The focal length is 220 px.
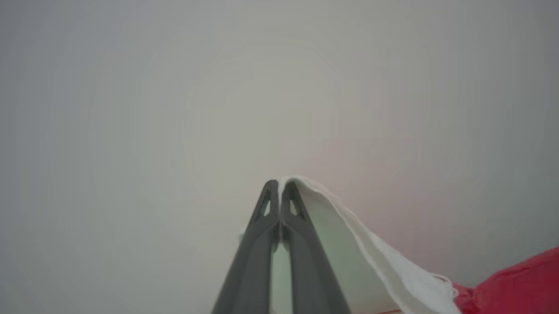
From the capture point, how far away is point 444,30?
0.307 m

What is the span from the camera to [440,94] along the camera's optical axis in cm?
32.1

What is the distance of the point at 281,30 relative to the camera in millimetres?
319

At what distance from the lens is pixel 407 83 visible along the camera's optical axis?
0.320 m

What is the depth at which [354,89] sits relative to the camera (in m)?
0.326

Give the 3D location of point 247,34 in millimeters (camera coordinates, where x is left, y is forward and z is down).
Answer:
(48, 321, -181)

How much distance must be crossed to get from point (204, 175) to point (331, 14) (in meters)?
0.308

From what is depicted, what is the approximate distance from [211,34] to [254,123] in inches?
5.82

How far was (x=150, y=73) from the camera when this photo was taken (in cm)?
34.1

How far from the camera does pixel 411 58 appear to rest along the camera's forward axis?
0.316 meters

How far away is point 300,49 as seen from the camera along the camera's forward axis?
319 mm

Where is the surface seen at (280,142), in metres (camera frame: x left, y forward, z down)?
(-0.001, 0.342, -0.023)

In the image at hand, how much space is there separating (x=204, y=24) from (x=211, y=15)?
0.056 feet

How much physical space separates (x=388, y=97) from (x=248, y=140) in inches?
8.65

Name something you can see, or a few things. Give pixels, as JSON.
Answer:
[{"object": "garment", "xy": [401, 274]}]
